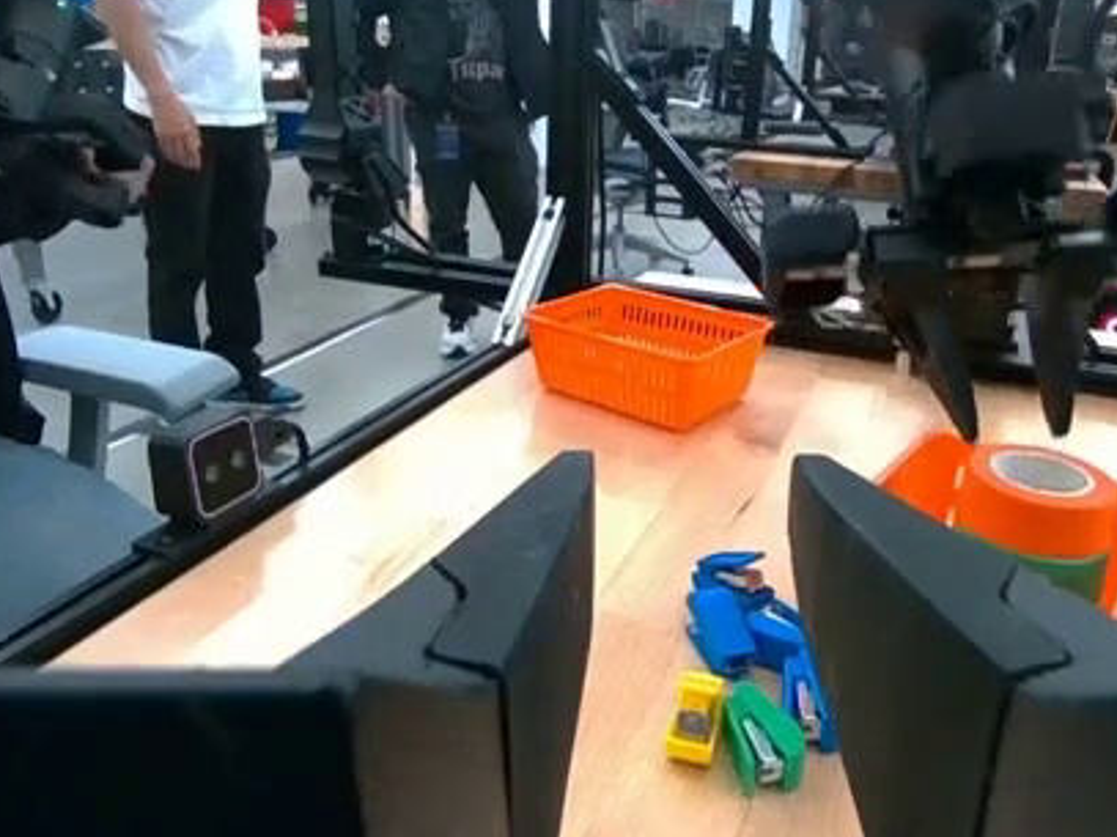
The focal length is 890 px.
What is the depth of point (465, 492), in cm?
50.5
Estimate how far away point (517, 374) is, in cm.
68.3
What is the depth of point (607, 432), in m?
0.586
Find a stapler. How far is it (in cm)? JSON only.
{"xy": [767, 742], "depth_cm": 32.1}
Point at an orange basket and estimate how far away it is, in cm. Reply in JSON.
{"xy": [643, 355], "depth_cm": 58.4}
